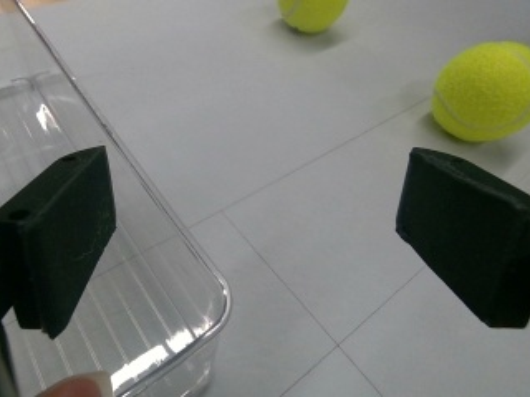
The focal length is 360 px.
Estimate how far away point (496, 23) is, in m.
0.41
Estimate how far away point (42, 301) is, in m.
0.07
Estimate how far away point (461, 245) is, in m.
0.08
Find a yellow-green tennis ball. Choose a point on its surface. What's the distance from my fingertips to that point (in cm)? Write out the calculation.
Where the fingertips would meet: pixel (249, 182), depth: about 10.8 cm
Yellow-green tennis ball: pixel (492, 81), depth: about 22.1 cm
Forward = object depth - fingertip depth = 22.1 - 10.8 = 11.3 cm
Right of the fingertips: about 15.6 cm
Down from the fingertips: about -6.8 cm
Straight-line distance = sqrt(forward^2 + right^2 + down^2) = sqrt(11.3^2 + 15.6^2 + (-6.8)^2) = 20.4 cm
